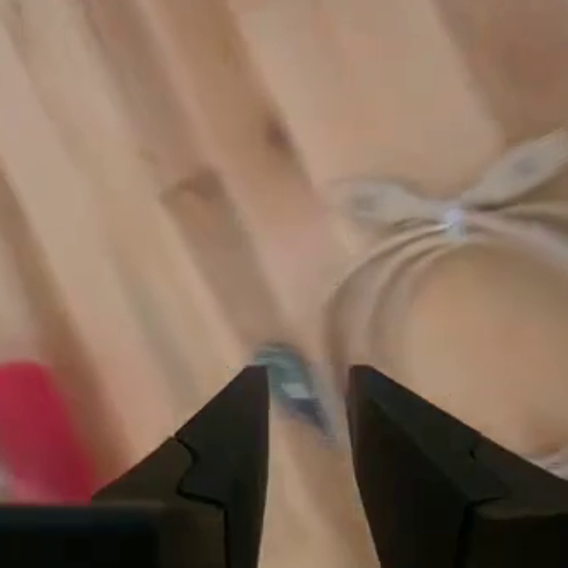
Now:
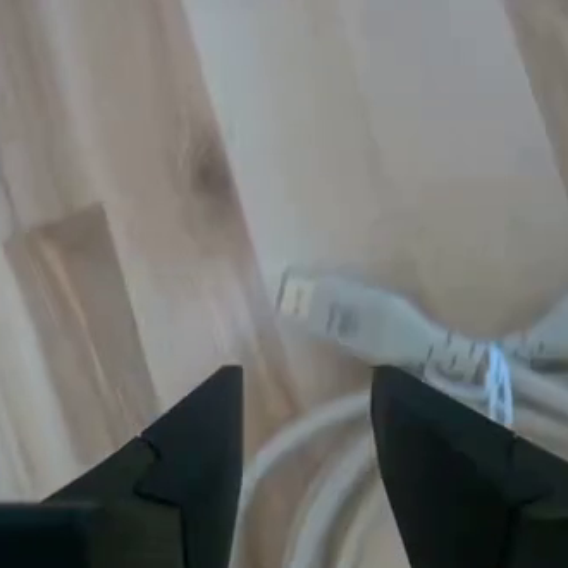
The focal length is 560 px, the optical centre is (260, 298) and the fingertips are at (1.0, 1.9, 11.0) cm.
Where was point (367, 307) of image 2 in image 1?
[379, 193]
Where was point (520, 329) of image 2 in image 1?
[469, 188]
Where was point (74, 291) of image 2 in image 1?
[207, 220]
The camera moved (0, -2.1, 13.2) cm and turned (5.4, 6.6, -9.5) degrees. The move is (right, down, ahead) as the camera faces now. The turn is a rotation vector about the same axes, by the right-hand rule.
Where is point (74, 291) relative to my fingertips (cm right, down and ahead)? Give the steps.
Same point in image 1: (207, 220)
Lens distortion: small
Corrected for the turn = (207, 220) rotated by (-5.4, -6.6, 9.5) degrees = (151, 259)
Parallax in x = 151 - 74 = 77 px
Pixels from centre = 151 - 260 = -109 px
Depth = (focal length * move right - pixels from centre * move ahead) / parallax = (560 * 0 - (-109) * 13.2) / 77 = (0 - (-1438.8)) / 77 = 1438.8 / 77 = 18.7 cm
Right of the camera = (x - centre x) * depth / focal length = (74 - 260) * 18.7 / 560 = -6.2 cm
Down from the camera = (y - centre y) * depth / focal length = (291 - 298) * 18.7 / 560 = -0.2 cm
From the fingertips = (right, down, depth) - fingertips = (-6.2, -0.2, 18.7) - (1.0, 1.9, 11.0) = (-7.2, -2.1, 7.7) cm
Between the fingers? no
